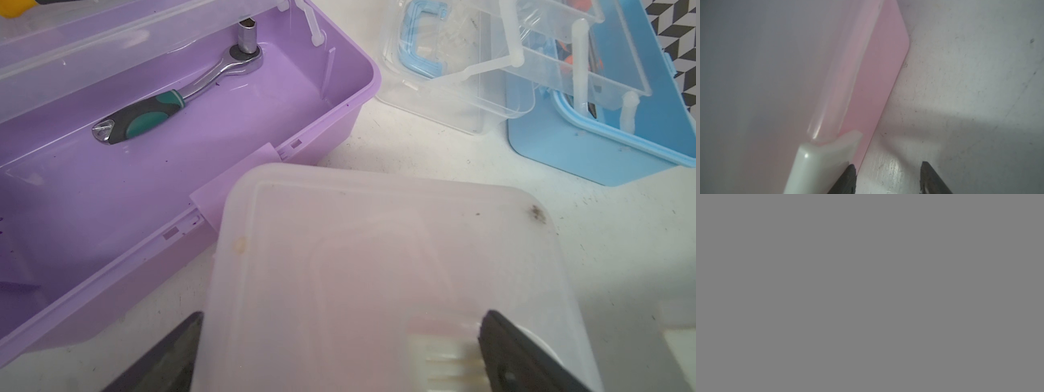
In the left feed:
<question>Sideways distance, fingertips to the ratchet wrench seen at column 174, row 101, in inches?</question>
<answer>Left by 5.1 in</answer>
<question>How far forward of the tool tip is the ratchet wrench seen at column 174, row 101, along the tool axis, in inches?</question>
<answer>Roughly 6.6 in</answer>
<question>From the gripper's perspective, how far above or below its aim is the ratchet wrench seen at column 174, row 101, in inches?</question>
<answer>Up by 1.0 in</answer>
